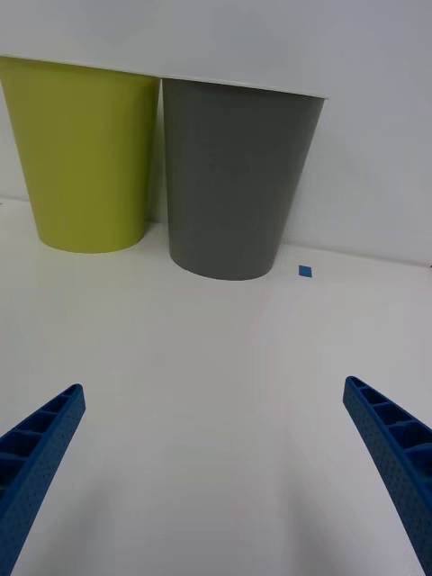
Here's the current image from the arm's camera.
In reality, the gray bin @ (233, 180) is 16 cm wide.
The segment joining the light green bin @ (89, 153) and the gray bin @ (233, 180) has a length of 19 cm.
Relative to the camera, the gray bin @ (233, 180) sits at a depth of 40 cm.
